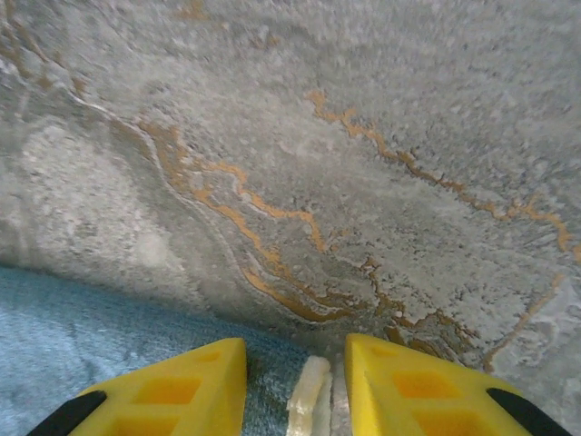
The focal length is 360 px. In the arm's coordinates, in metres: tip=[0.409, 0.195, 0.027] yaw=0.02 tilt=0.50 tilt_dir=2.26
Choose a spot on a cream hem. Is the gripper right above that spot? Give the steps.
Cream hem: at (309, 395)
Where the gripper would land: (303, 342)
Offset right in the picture ≈ 0.005 m
Offset up in the picture ≈ -0.009 m
Picture right, in the arm's axes = (cos(yaw), sin(yaw)) = (cos(0.02), sin(0.02)) = (1.000, 0.020)
Picture up, in the arm's axes = (-sin(yaw), cos(yaw)) = (-0.020, 1.000)
Move = offset right · picture right + offset up · picture up = 0.005 · (1.000, 0.020) + (-0.009) · (-0.020, 1.000) = (0.005, -0.009) m
New position = tip + move = (0.409, 0.195) + (0.005, -0.009) = (0.414, 0.186) m
Distance to move = √(0.005² + (-0.009)²) = 0.010 m
Lined up (within 0.02 m)? 0.010 < 0.02, so yes
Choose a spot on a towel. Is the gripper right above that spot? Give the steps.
Towel: at (91, 318)
Where the gripper would land: (303, 342)
Offset right in the picture ≈ -0.071 m
Offset up in the picture ≈ 0.002 m
Picture right, in the arm's axes = (cos(yaw), sin(yaw)) = (cos(0.02), sin(0.02)) = (1.000, 0.020)
Picture up, in the arm's axes = (-sin(yaw), cos(yaw)) = (-0.020, 1.000)
Move = offset right · picture right + offset up · picture up = -0.071 · (1.000, 0.020) + 0.002 · (-0.020, 1.000) = (-0.071, 0.001) m
New position = tip + move = (0.409, 0.195) + (-0.071, 0.001) = (0.338, 0.196) m
Distance to move = √((-0.071)² + 0.001²) = 0.071 m
Lined up (within 0.02 m)? 0.071 ≥ 0.02, so no
